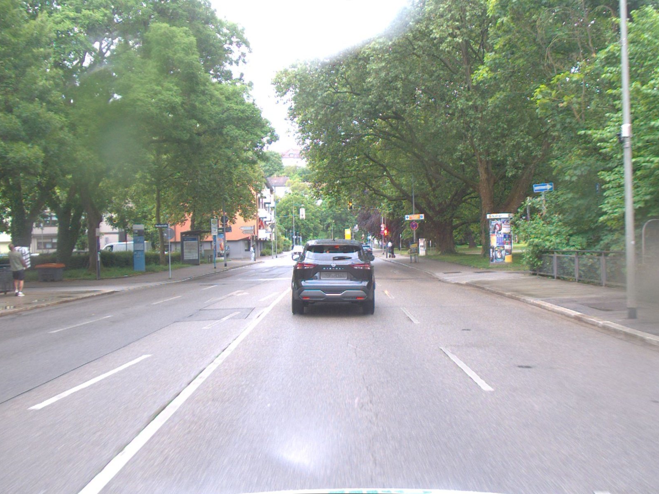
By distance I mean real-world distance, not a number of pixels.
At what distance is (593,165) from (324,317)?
562 inches

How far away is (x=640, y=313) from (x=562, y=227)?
11509 millimetres

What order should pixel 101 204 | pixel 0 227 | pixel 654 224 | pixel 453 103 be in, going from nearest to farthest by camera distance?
pixel 654 224, pixel 453 103, pixel 101 204, pixel 0 227

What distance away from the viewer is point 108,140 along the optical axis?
91.3 feet

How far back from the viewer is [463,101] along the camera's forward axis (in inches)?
1358

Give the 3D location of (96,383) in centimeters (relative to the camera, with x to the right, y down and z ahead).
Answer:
(-262, 146, 755)

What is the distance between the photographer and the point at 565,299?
15.8 meters

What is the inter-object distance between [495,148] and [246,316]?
3091 centimetres

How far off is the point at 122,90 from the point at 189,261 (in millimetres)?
25935

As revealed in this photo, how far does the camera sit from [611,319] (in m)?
12.3

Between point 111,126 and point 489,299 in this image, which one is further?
point 111,126

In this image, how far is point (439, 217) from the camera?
5174 centimetres

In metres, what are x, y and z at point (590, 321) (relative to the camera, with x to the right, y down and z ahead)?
(5.01, 1.35, 12.62)

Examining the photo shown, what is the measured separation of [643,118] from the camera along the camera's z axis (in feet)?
58.1

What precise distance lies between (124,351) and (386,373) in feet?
13.4

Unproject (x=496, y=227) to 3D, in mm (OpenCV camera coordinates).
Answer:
(9249, -1042, 36508)

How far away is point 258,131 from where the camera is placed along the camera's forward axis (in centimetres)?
3379

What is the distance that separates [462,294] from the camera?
64.9ft

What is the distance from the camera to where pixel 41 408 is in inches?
254

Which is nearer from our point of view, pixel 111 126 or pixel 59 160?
pixel 59 160

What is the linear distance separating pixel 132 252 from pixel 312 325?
36434mm

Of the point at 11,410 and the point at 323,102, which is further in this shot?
the point at 323,102

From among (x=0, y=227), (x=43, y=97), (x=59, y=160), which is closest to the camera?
(x=43, y=97)
